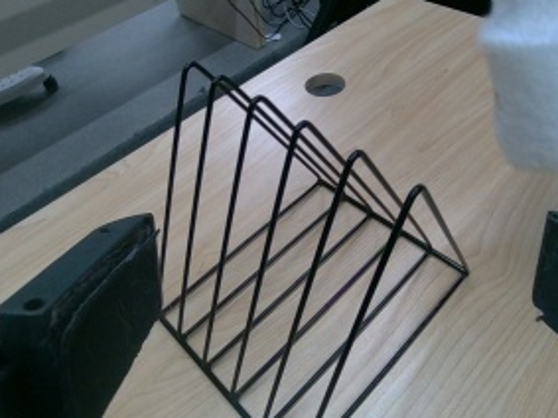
Query: What distance is the surface at (24, 273) from the camera at? In cm, please. Just the number.
Result: 39.2
Query: Need the camera-distance difference: the surface at (428, 221) minus the surface at (557, 353). In cm, please. Just the number.
Result: 8.6
Query: What is the depth value of the surface at (369, 71)? In cm, please. Just the number.
Result: 52.3
Query: What's the range from the camera to the surface at (488, 105)? In cm, please. Just the number.
Result: 45.5
Query: For this image, determine the depth of the surface at (190, 361). In cm, please. Just the number.
Result: 31.6
Query: Please report the distance between the lens and the surface at (115, 330). In cm, please. Just the number.
Result: 7.6
